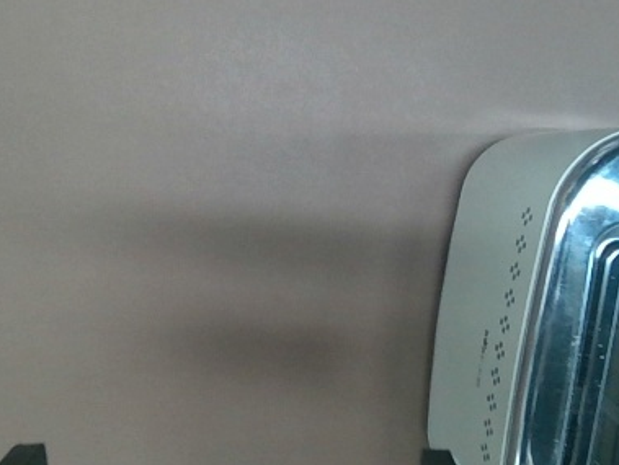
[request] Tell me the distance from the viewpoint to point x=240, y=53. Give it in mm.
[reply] 431 millimeters
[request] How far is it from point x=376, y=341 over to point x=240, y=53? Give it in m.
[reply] 0.225 meters
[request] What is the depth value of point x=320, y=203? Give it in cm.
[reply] 44.5 centimeters
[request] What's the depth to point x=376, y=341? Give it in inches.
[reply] 18.1 inches
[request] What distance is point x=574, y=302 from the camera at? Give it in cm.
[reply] 27.2 centimeters
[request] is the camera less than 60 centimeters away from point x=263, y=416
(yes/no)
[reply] yes
